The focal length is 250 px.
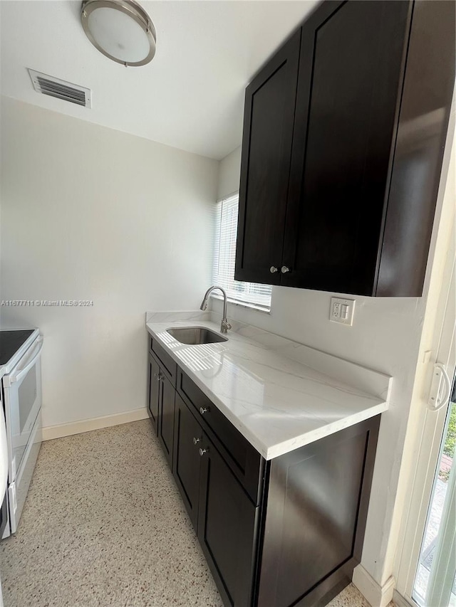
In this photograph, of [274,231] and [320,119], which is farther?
[274,231]

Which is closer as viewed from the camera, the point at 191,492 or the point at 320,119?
the point at 320,119

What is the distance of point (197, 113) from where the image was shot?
1.70m

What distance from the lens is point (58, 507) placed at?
1.47 metres

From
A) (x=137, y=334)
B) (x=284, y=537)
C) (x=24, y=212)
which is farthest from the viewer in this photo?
(x=137, y=334)

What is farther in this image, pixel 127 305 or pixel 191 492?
pixel 127 305

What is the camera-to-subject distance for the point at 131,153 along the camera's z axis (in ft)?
6.72

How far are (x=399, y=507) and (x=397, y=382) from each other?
1.74 ft

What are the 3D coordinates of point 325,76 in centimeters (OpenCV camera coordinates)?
(37, -85, 93)

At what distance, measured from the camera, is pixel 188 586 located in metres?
1.12

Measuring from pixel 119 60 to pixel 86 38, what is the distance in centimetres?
15

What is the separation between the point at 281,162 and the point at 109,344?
190cm

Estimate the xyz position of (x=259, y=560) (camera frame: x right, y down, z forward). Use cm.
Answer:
(10, 83, 80)

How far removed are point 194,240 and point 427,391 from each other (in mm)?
2024

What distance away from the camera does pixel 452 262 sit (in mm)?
904

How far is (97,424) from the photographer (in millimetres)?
2164

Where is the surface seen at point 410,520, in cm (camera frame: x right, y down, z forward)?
(75, 90, 103)

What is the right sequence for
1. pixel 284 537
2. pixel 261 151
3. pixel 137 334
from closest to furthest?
pixel 284 537 < pixel 261 151 < pixel 137 334

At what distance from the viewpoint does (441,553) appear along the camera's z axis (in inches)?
37.5

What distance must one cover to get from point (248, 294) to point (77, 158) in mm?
1671

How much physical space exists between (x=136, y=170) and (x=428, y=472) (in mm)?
2604

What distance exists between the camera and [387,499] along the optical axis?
3.40 feet

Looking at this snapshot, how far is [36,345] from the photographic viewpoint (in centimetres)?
170
